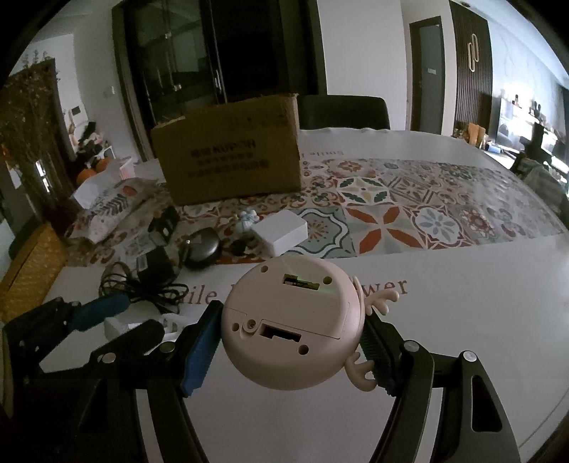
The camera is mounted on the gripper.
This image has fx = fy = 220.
Length of the straight line joining the small figurine at <247, 219> and the charger at <117, 326>? Answer: roughly 0.187 meters
depth of the small figurine at <247, 219> Answer: The camera is 0.262 meters from the small figurine at <247, 219>.
how far between pixel <285, 348> and pixel <278, 56> Answer: Roughly 1.741 meters.
In terms of distance from the camera, does pixel <278, 56> exceed pixel <261, 314>? (Y/N) Answer: Y
What depth would a depth sensor at the camera report for the charger at <117, 326>? Answer: 0.128 meters, roughly.
How far away does pixel <285, 348> sit from the point where this was shot? Answer: It's about 0.080 meters away.
